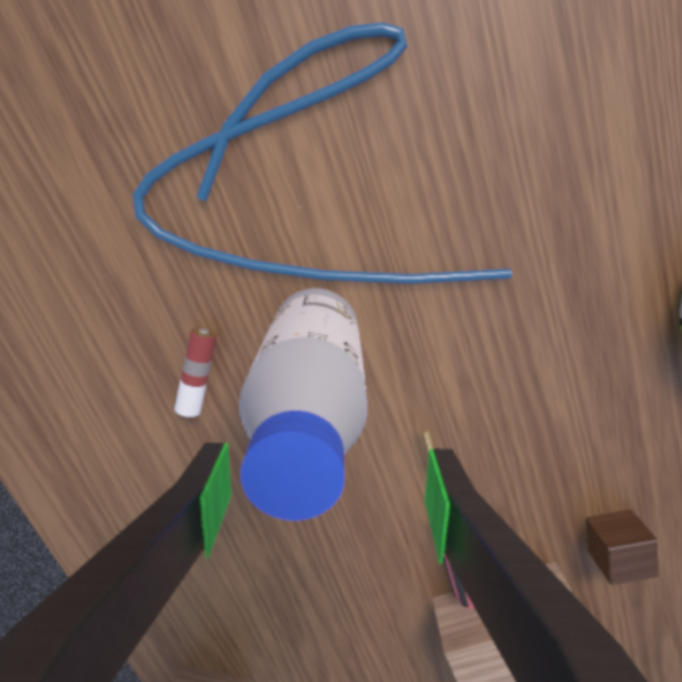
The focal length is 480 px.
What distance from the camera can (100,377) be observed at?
0.913ft

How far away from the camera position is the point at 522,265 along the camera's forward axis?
25.7 cm

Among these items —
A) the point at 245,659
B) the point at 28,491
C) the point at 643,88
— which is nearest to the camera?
the point at 643,88

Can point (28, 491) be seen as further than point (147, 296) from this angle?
Yes

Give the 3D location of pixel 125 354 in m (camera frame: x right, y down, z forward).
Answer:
(-0.124, 0.008, 0.274)

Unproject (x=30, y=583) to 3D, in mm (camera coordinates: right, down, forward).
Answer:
(-742, 578, 1140)

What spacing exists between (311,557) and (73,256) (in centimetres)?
23.8

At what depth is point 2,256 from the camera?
0.255 meters

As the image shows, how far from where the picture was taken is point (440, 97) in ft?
0.755

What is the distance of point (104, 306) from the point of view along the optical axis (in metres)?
0.264

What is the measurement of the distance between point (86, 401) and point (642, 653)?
428 millimetres

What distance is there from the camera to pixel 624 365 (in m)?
0.276

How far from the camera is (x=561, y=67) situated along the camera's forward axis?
22.6cm

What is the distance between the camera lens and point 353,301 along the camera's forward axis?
10.38 inches

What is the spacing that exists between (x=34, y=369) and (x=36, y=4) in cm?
18.4

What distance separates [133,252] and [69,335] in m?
0.064

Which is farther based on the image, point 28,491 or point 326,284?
point 28,491
